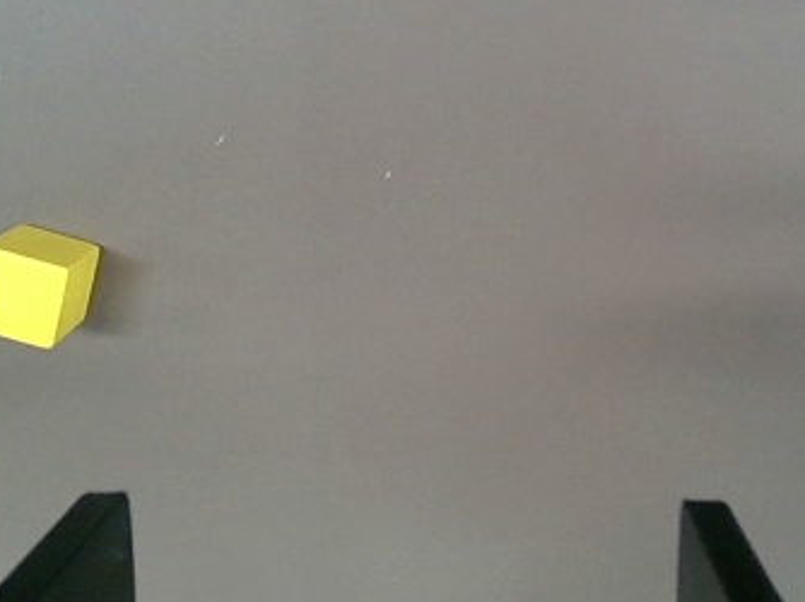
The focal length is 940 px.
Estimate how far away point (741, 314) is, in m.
0.565
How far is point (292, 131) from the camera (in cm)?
53.9
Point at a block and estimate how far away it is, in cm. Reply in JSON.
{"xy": [32, 278], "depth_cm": 50.6}
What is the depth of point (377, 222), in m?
0.550
